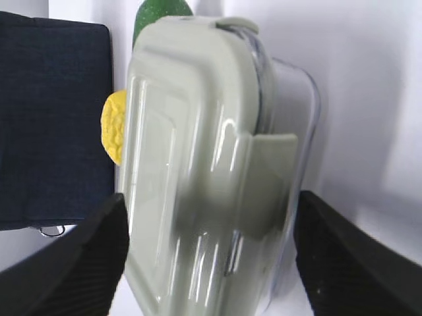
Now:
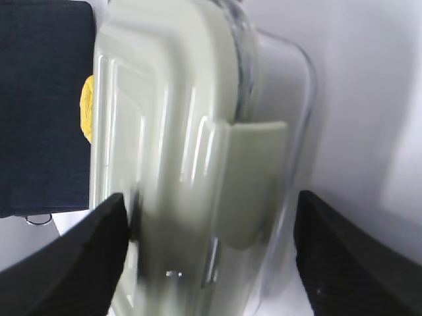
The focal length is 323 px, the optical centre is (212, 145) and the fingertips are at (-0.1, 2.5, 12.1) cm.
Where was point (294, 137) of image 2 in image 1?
[302, 147]
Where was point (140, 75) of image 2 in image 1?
[172, 93]
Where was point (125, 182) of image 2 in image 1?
[154, 186]
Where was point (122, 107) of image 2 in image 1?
[153, 122]
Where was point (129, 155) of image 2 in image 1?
[159, 162]
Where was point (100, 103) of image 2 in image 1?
[131, 119]
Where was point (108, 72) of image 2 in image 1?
[140, 92]
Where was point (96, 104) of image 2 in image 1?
[127, 120]
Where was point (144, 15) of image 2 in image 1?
[175, 42]
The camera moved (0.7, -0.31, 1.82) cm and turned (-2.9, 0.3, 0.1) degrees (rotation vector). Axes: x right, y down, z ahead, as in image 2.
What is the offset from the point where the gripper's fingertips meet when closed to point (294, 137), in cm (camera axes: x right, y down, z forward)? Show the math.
In image 1: (302, 147)
Lens distortion: small
Corrected for the turn = (302, 147) rotated by (2.9, -0.3, -0.1) degrees = (300, 130)
Disparity in y = 130 - 137 = -7 px, too small to triangulate
Depth: about 12.5 cm
Right of the camera = (x - centre x) * depth / focal length = (294 - 212) * 12.5 / 323 = 3.2 cm
Down from the camera = (y - centre y) * depth / focal length = (137 - 145) * 12.5 / 323 = -0.3 cm
From the fingertips = (right, down, depth) - fingertips = (3.2, -0.3, 12.5) - (-0.1, 2.5, 12.1) = (3.3, -2.8, 0.4) cm
Is that point where the fingertips would close? no
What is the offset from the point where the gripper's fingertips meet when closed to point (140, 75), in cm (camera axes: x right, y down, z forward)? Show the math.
In image 1: (172, 93)
Lens distortion: small
Corrected for the turn = (172, 93) rotated by (2.9, -0.3, -0.1) degrees = (170, 76)
Disparity in x = 170 - 140 = 30 px
Pixels from centre = 170 - 212 = -42 px
Depth = (focal length * move right - pixels from centre * move ahead) / disparity = (323 * 0.7 - (-42) * 1.82) / 30 = (226.1 - (-76.44)) / 30 = 302.54 / 30 = 10.1 cm
Right of the camera = (x - centre x) * depth / focal length = (140 - 212) * 10.1 / 323 = -2.3 cm
Down from the camera = (y - centre y) * depth / focal length = (75 - 145) * 10.1 / 323 = -2.2 cm
From the fingertips = (right, down, depth) - fingertips = (-2.3, -2.2, 10.1) - (-0.1, 2.5, 12.1) = (-2.2, -4.7, -2.0) cm
Is that point where the fingertips would close? no
